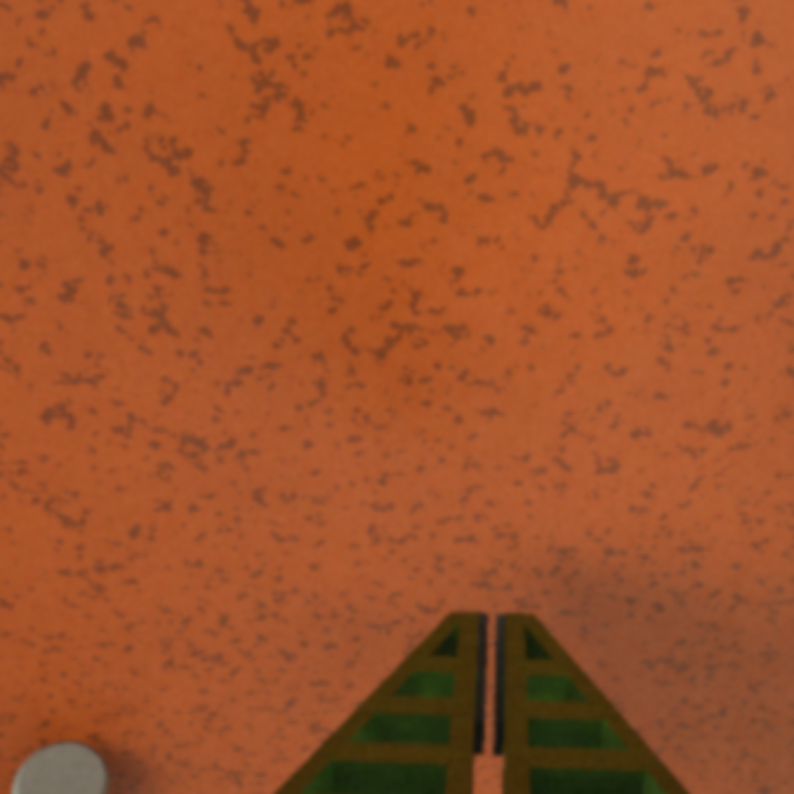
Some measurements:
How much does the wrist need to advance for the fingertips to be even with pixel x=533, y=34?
About 5 millimetres
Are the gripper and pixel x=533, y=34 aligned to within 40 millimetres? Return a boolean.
False
